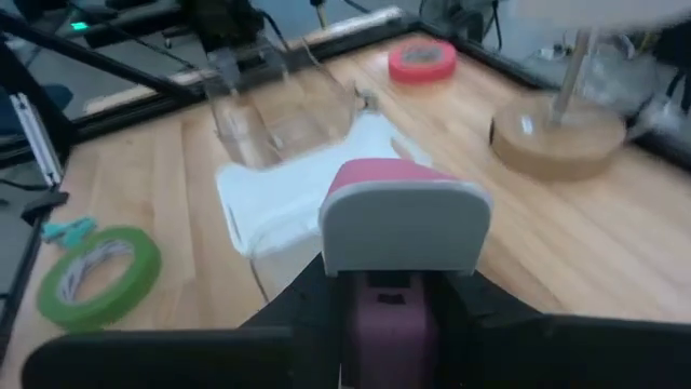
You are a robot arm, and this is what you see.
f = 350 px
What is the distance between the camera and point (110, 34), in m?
about 1.018 meters
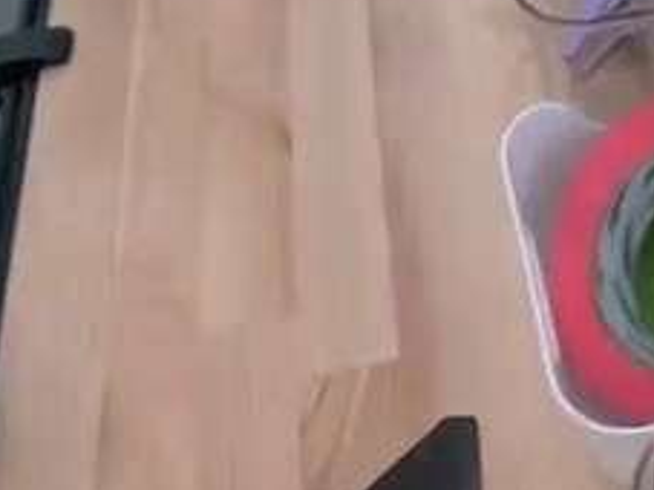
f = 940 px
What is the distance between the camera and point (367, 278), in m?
about 0.431 meters
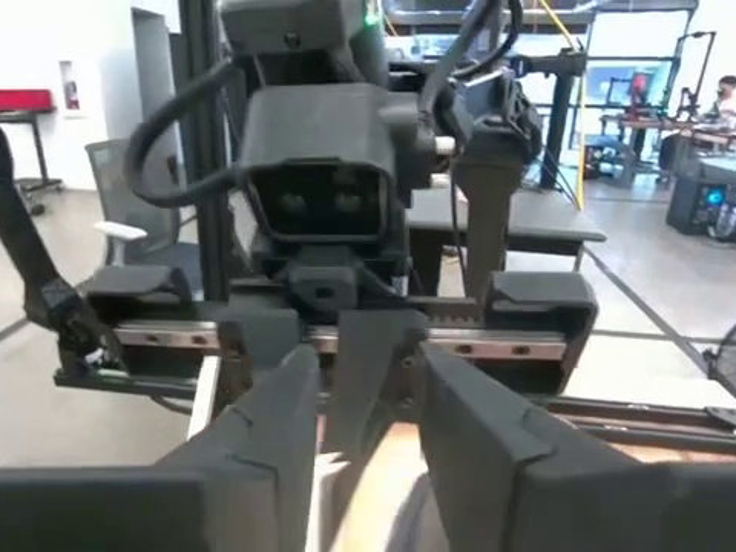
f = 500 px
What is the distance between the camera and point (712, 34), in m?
about 4.812 meters
